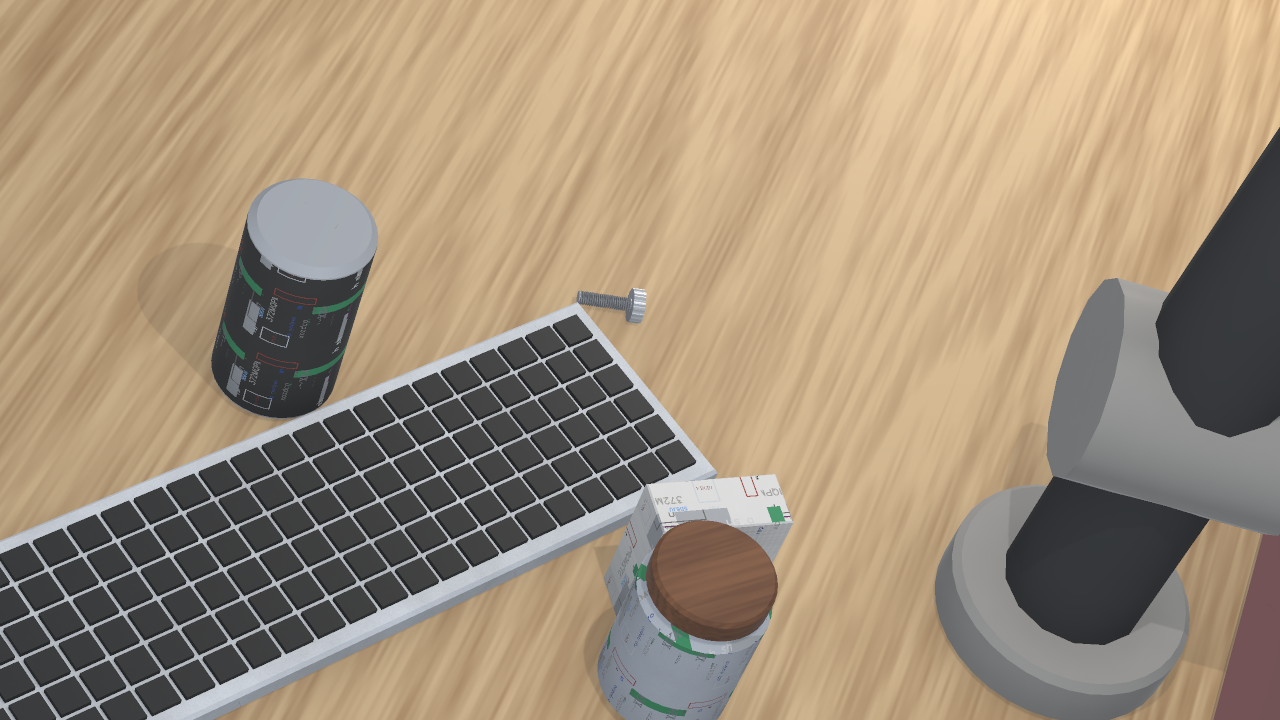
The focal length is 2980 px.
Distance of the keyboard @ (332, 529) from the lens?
Maybe 1.50 m.
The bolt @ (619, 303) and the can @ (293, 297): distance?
About 0.24 m.
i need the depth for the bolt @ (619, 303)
About 1.66 m.
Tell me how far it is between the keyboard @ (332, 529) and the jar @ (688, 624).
approx 0.20 m
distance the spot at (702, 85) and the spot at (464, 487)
0.37 m
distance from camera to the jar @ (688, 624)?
The depth is 1.42 m.
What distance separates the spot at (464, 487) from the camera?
Somewhere near 1.54 m.
